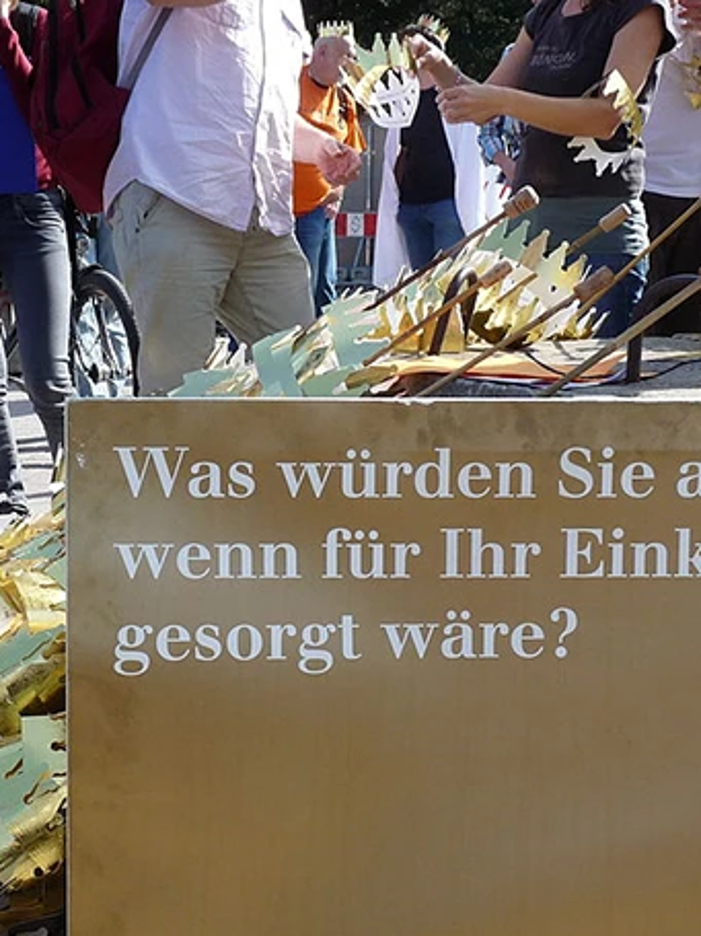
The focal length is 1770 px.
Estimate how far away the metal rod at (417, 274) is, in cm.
281.0
